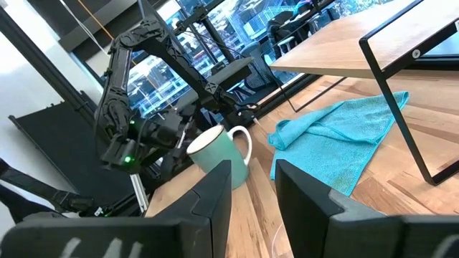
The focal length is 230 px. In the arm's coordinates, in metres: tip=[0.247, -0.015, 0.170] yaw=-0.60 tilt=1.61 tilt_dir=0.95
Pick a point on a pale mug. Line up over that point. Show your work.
Pale mug: pixel (220, 153)
Spot straight below the gripper: below the picture
Error right in the picture ≈ -0.113 m
Error up in the picture ≈ 0.348 m
Picture right, in the arm's axes = (cos(yaw), sin(yaw)) = (cos(-0.60), sin(-0.60)) = (0.825, -0.565)
Picture up, in the arm's axes = (-sin(yaw), cos(yaw)) = (0.565, 0.825)
Move = error right × picture right + error up × picture up = -0.113 × (0.825, -0.565) + 0.348 × (0.565, 0.825) = (0.103, 0.351) m
Goal = tip + move = (0.247, -0.015) + (0.103, 0.351) = (0.350, 0.336) m
Length of the move = √(0.103² + 0.351²) = 0.366 m
Lined up before the move (within 0.02 m)? 0.366 ≥ 0.02, so no
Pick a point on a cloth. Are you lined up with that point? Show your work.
Cloth: pixel (343, 140)
Spot straight below the gripper: below the picture
Error right in the picture ≈ 0.102 m
Error up in the picture ≈ 0.284 m
Picture right, in the arm's axes = (cos(yaw), sin(yaw)) = (cos(-0.60), sin(-0.60)) = (0.825, -0.565)
Picture up, in the arm's axes = (-sin(yaw), cos(yaw)) = (0.565, 0.825)
Move = error right × picture right + error up × picture up = 0.102 × (0.825, -0.565) + 0.284 × (0.565, 0.825) = (0.245, 0.177) m
Goal = tip + move = (0.247, -0.015) + (0.245, 0.177) = (0.492, 0.162) m
Length of the move = √(0.245² + 0.177²) = 0.302 m
Lined up (within 0.02 m)? 0.302 ≥ 0.02, so no
